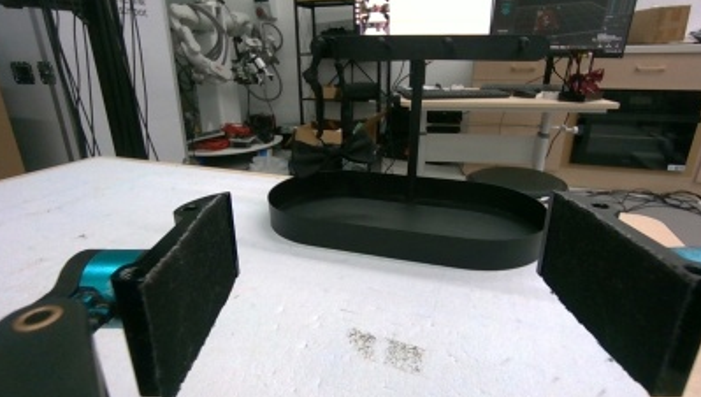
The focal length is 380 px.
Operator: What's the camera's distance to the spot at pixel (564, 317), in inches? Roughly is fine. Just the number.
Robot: 11
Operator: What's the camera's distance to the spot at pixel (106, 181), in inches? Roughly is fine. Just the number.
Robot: 23
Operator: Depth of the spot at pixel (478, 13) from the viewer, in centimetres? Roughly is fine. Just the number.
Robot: 167
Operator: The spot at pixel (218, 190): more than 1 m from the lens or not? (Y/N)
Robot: N.
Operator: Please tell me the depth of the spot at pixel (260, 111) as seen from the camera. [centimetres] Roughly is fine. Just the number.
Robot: 366
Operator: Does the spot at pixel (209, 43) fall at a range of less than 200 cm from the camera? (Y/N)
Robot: N.
